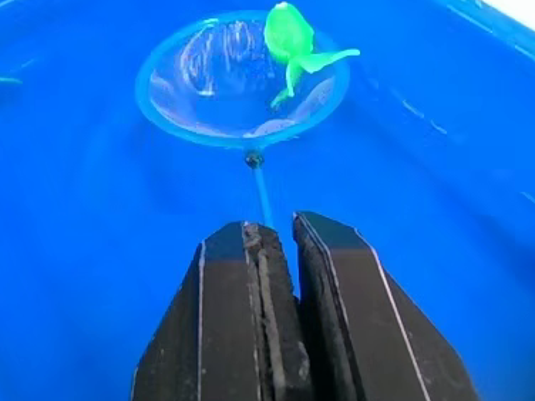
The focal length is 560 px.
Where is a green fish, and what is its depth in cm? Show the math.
Pixel: (285, 34)
Edge pixels: (272, 10), (312, 73)
Span in the image = √((312 - 272)² + (73 - 10)²) = 75 px
Actual span ≈ 2.3 cm
Depth = focal length · actual span / span in the image = 560 · 2.3 / 75 = 17.2 cm
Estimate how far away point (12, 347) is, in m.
0.179
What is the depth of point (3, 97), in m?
0.250
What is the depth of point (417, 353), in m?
0.061
